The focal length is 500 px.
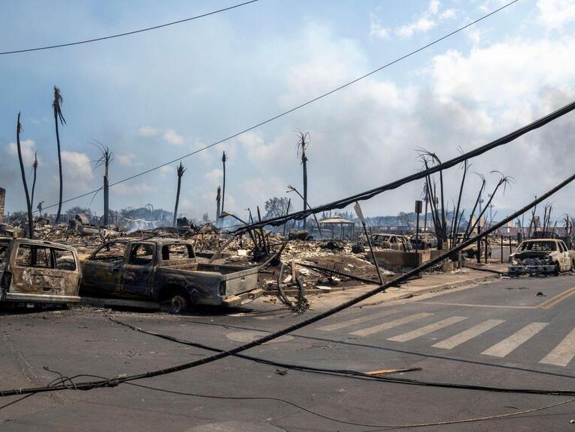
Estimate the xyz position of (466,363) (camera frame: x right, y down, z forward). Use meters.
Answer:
(2.52, 2.08, 6.92)

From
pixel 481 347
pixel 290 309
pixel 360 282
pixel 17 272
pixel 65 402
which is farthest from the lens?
pixel 360 282

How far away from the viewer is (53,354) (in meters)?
7.20

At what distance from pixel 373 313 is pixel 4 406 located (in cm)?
835

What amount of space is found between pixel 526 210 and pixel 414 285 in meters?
12.1

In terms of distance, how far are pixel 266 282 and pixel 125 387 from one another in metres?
10.2

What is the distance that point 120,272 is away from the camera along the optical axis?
11.8 metres

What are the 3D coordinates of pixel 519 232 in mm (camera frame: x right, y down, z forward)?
(21317, 1519, 44817)

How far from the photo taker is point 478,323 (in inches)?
400

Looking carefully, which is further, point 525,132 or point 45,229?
point 45,229

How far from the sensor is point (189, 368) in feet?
22.2

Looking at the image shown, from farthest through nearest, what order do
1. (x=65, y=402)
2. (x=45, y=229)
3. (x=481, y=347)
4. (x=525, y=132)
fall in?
(x=45, y=229), (x=481, y=347), (x=525, y=132), (x=65, y=402)

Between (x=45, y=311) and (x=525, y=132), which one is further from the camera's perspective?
(x=45, y=311)

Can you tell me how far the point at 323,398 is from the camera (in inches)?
215

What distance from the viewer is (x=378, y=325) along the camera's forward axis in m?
10.1

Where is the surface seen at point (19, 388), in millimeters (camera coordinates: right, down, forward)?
(-2954, 1903, 5673)

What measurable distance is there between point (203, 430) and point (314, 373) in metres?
2.24

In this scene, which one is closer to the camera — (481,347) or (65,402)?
(65,402)

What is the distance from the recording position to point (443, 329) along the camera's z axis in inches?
374

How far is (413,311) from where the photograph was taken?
11922mm

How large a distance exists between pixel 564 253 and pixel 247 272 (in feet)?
56.6

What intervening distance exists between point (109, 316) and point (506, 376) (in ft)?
26.1

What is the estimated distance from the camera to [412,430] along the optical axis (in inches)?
179
